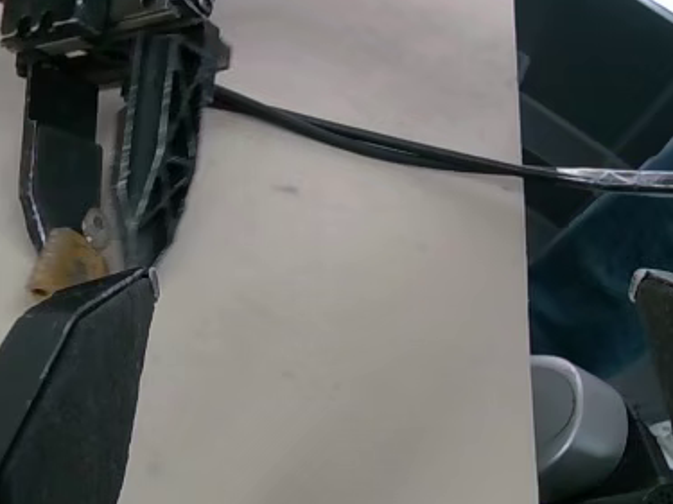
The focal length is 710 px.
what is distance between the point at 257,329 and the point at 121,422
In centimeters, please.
The 3D distance between the point at 257,329 and the point at 121,422 comes to 15.4cm.
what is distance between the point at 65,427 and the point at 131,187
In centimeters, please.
The 3D distance between the point at 65,427 and the point at 131,187 comes to 14.2cm.
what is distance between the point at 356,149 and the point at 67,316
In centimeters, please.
The 3D distance between the point at 356,149 and the point at 67,316 comes to 24.7cm.
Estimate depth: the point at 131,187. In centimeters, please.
Seen from the camera, the point at 131,187 lies at a depth of 20.5cm.
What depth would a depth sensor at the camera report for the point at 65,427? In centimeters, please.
As far as I can tell, the point at 65,427 is 7.1cm from the camera.
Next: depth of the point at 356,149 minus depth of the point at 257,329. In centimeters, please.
Behind the point at 257,329, at a greater camera distance, sits the point at 356,149, by 7.3cm.
